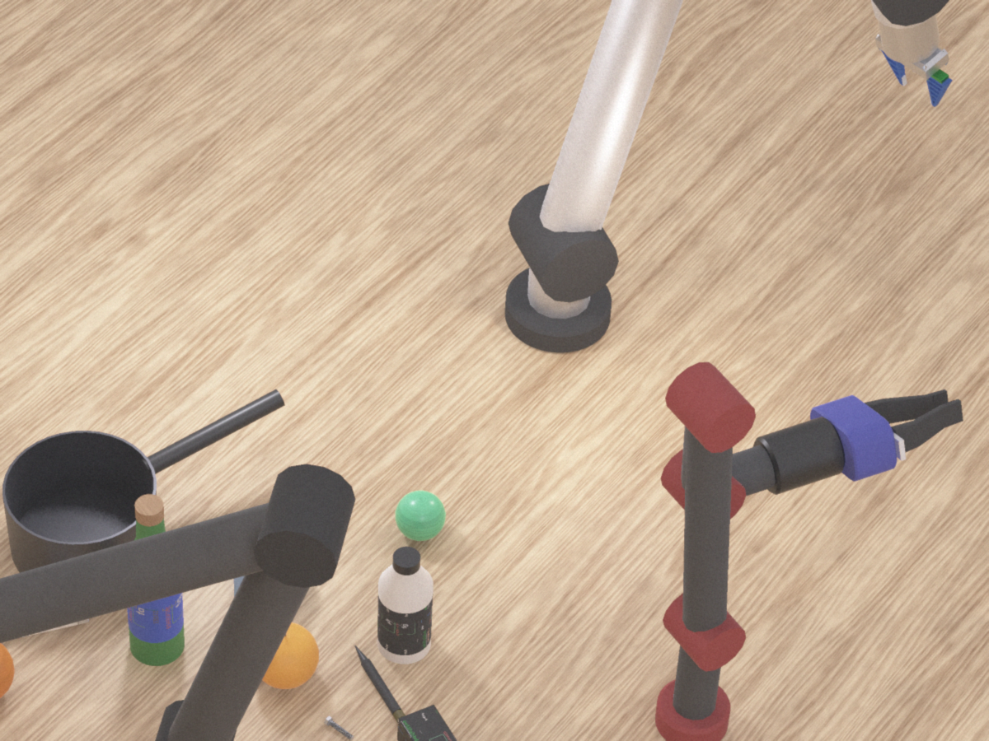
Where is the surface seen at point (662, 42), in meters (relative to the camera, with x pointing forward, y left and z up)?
(3.545, -0.188, 0.367)

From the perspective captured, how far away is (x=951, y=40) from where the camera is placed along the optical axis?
4.255m

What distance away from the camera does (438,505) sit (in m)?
3.570

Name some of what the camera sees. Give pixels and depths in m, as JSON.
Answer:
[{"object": "bottle", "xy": [405, 608], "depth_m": 3.405}, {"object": "bolt", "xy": [338, 728], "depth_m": 3.400}]

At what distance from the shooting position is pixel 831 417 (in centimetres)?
326.4

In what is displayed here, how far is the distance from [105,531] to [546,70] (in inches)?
38.29

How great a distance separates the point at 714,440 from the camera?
9.937ft

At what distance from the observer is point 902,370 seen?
12.529 feet

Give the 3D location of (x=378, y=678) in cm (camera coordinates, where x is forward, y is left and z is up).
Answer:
(344.3, 12.6, -33.5)

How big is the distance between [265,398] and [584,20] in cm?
92.5

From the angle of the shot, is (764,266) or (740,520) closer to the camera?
(740,520)

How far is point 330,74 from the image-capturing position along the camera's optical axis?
4.156m

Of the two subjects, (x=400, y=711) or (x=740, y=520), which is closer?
(x=400, y=711)

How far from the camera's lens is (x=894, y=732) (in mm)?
3434

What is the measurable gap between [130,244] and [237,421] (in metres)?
0.444

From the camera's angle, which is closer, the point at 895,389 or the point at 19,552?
the point at 19,552

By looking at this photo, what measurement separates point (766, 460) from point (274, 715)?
2.019ft

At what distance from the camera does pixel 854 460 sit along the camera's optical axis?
10.596 feet
